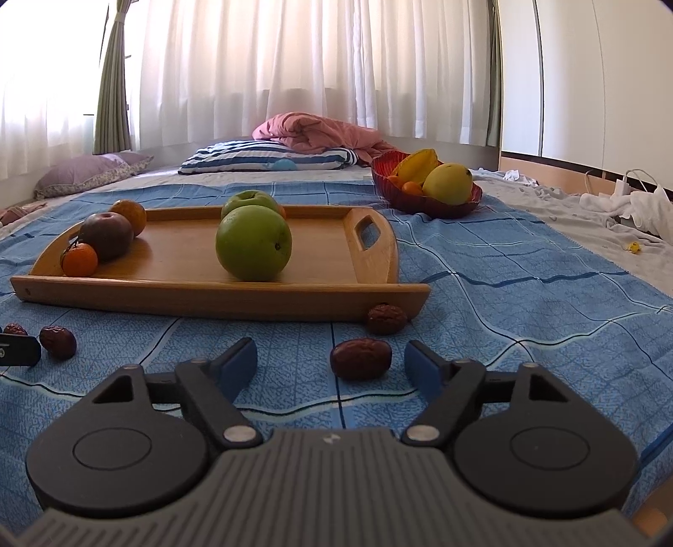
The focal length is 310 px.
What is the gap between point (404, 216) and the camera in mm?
494

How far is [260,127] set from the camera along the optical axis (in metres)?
1.302

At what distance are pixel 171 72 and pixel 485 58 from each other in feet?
6.176

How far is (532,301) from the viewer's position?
0.213 metres

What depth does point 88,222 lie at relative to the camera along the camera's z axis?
0.827 ft

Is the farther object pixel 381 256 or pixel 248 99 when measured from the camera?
pixel 248 99

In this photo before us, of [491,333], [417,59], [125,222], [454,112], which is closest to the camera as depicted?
[491,333]

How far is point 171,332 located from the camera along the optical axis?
182mm

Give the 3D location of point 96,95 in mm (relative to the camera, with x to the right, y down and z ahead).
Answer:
(-1355, -987, 1197)

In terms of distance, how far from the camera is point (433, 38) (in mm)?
1403

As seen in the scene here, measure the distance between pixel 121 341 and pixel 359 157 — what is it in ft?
4.283

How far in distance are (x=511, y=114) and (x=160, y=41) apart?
203.1cm

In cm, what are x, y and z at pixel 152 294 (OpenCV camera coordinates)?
(-12.5, 1.8, 19.1)

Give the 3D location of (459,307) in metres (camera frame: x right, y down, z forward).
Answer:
(0.087, 0.027, 0.204)

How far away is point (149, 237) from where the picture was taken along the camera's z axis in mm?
342

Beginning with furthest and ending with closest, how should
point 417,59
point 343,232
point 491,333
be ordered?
point 417,59 → point 343,232 → point 491,333

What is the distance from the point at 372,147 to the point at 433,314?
4.710 feet

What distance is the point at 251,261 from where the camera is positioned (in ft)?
0.708

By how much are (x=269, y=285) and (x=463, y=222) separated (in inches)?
14.57

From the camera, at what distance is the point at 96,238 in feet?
0.814

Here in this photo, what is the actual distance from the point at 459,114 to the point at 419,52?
439 millimetres

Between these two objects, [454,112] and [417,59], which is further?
[454,112]
